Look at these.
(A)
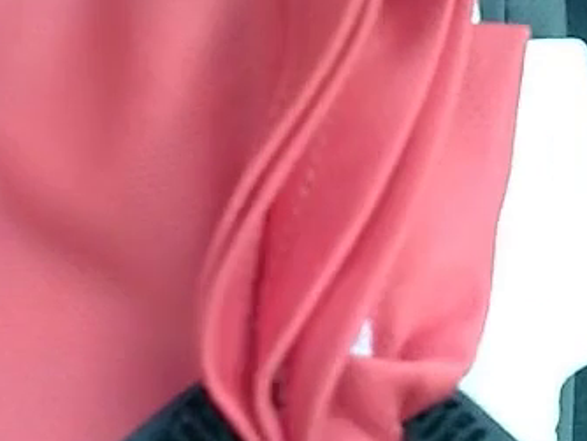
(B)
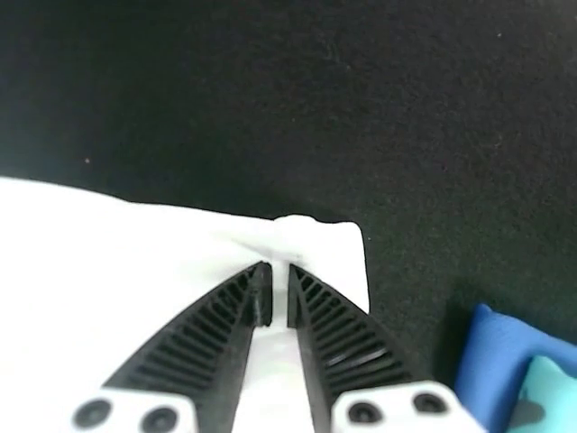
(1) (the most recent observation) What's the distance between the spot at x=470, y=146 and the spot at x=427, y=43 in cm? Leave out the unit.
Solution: 4.5
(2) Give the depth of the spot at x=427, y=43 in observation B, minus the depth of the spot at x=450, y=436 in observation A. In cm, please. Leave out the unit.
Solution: 6.2
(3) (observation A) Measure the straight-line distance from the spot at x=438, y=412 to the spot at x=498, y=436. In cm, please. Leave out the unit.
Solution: 0.9
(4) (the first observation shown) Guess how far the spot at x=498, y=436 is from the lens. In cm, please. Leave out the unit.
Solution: 10.4
